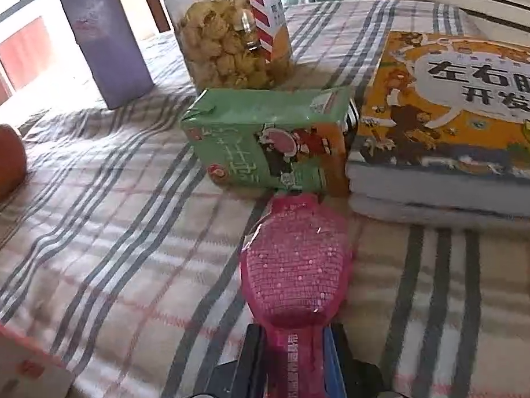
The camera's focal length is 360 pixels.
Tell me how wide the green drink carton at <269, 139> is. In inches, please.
around 1.9 inches
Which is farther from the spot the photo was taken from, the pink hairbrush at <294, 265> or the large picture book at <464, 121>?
the large picture book
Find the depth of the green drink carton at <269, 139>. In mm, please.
around 160 millimetres
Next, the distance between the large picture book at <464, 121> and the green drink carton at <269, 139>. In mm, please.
around 95 millimetres
